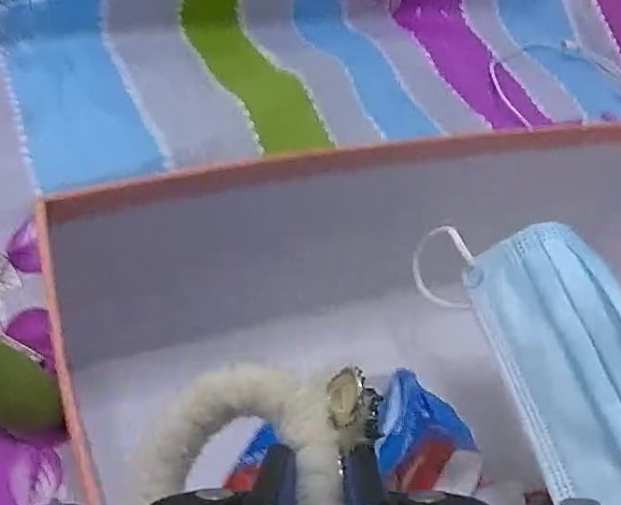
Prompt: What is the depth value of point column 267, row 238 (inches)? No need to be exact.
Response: 13in

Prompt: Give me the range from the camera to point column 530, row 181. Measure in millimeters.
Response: 368mm

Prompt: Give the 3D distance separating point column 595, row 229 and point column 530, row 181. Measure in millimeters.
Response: 84mm

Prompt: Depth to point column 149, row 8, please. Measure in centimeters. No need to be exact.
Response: 52cm

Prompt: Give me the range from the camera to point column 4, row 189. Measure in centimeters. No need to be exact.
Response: 40cm

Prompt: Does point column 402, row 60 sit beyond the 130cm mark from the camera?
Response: No

